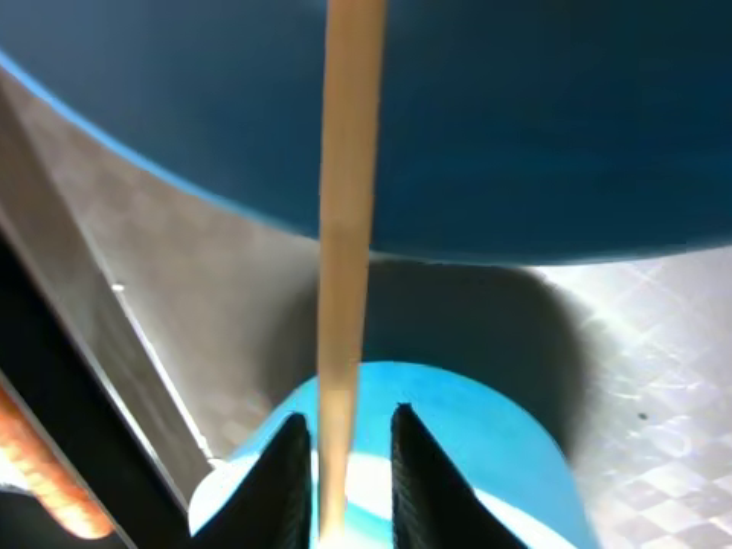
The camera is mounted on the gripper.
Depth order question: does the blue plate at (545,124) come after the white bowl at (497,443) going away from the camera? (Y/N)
N

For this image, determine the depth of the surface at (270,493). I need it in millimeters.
64 millimeters

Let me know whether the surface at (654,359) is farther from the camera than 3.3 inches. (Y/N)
Y

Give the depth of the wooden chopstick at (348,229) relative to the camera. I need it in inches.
2.8 inches

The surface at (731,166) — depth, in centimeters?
6.6 centimeters

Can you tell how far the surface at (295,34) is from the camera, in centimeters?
9.9 centimeters

